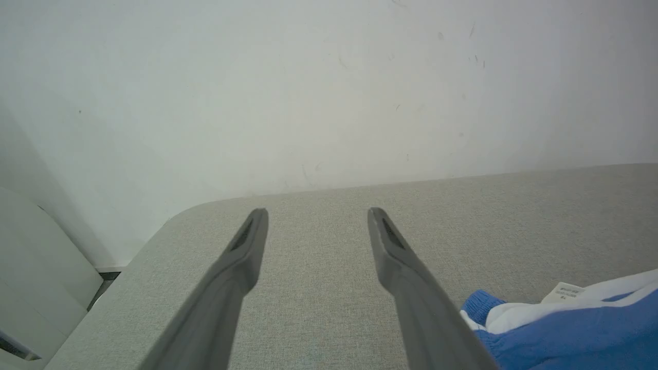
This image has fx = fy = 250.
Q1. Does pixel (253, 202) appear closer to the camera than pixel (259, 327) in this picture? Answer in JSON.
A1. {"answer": false}

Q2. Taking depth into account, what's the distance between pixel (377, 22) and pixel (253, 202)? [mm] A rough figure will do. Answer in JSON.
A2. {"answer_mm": 440}

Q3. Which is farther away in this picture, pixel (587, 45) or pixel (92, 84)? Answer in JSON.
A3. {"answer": "pixel (92, 84)"}

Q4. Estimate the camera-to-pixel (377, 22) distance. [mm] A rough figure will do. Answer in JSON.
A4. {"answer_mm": 502}

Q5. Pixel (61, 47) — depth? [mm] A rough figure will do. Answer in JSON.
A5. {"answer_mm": 541}

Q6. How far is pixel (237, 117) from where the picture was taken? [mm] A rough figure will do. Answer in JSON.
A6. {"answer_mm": 608}

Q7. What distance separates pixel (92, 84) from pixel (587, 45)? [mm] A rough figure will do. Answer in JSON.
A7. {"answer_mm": 1110}

